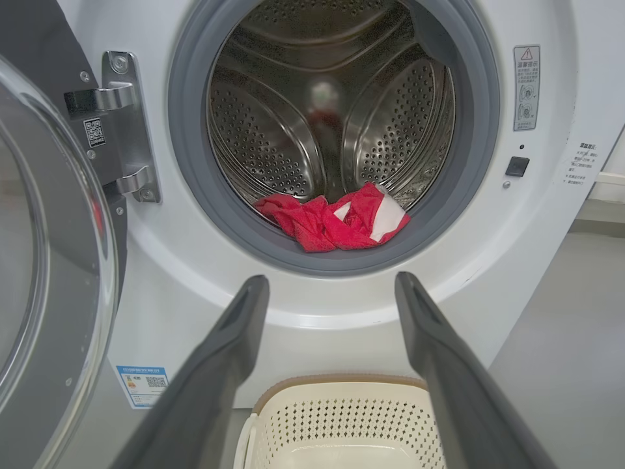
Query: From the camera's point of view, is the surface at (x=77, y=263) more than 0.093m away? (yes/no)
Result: Yes.
